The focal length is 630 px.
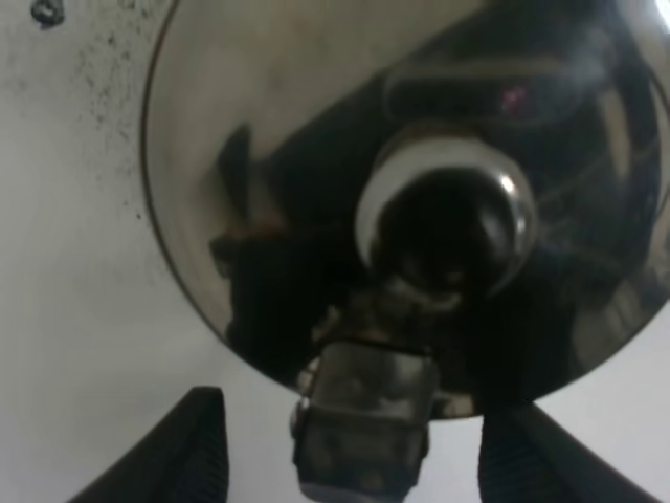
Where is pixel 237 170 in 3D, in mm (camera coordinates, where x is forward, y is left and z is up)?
(76, 12, 10)

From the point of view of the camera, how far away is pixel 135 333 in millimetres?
188

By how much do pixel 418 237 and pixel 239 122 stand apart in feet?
0.088

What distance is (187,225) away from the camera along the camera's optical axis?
0.265 feet

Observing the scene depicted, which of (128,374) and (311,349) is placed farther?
(128,374)

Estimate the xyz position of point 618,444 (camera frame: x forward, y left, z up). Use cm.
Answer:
(19.4, -8.4, -5.7)

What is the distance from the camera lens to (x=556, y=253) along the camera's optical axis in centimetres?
7.8

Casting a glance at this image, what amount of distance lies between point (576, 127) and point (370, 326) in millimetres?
34

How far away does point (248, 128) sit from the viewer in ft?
0.246

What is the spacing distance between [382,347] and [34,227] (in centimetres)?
13.4

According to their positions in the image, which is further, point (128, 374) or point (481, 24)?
point (128, 374)

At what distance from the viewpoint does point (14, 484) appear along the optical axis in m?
0.206

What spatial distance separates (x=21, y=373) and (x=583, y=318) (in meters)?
0.171

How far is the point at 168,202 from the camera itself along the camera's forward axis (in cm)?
8.1

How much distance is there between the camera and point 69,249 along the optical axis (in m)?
0.180

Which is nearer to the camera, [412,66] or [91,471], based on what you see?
[412,66]

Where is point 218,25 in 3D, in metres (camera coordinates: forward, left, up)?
(0.073, 0.014, 0.026)

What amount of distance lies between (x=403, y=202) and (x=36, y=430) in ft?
0.592

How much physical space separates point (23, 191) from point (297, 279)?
0.415 ft

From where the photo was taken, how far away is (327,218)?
0.251 ft

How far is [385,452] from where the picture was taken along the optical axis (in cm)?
8.3
